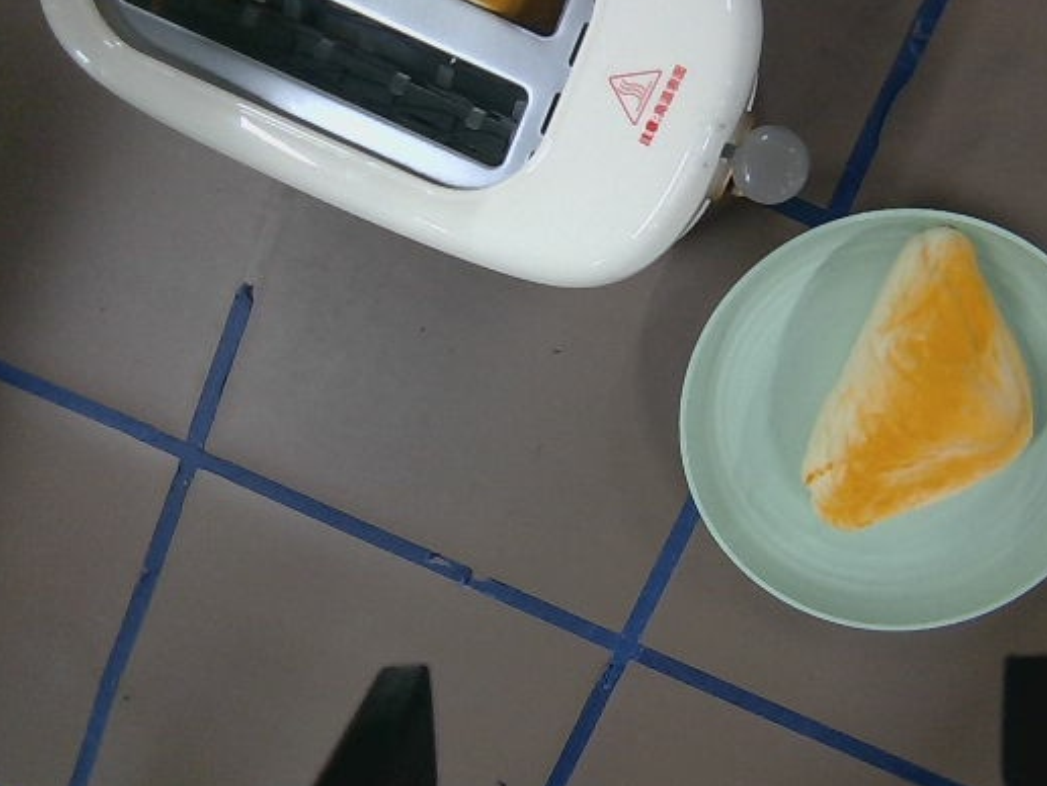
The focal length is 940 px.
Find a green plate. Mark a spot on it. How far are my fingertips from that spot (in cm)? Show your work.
Where the fingertips would meet: at (712, 686), depth ≈ 16.0 cm
Green plate: at (950, 562), depth ≈ 44.9 cm
Ahead = object depth - fingertip depth = 44.9 - 16.0 = 28.9 cm
Right of the fingertips ≈ 13.4 cm
Down from the fingertips ≈ 4.9 cm
Straight-line distance = sqrt(ahead^2 + right^2 + down^2) = sqrt(28.9^2 + 13.4^2 + 4.9^2) = 32.2 cm
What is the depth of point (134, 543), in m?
0.49
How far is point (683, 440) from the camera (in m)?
0.43
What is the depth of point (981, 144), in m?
0.42
